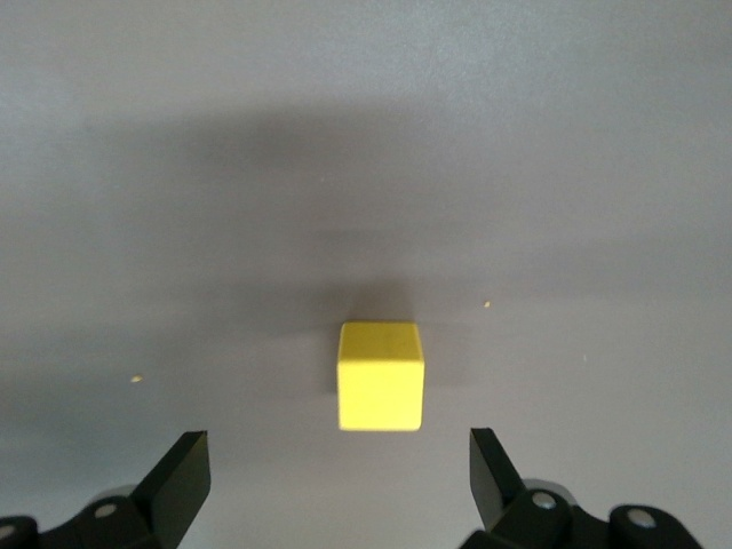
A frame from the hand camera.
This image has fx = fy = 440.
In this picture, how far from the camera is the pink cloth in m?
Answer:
I can't answer that: there isn't a pink cloth in the photo.
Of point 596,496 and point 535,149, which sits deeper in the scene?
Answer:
Point 596,496.
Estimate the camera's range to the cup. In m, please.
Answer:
This photo doesn't show any cup.
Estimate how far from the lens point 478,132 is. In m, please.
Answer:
0.249 m.
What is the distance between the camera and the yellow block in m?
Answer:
0.256 m.
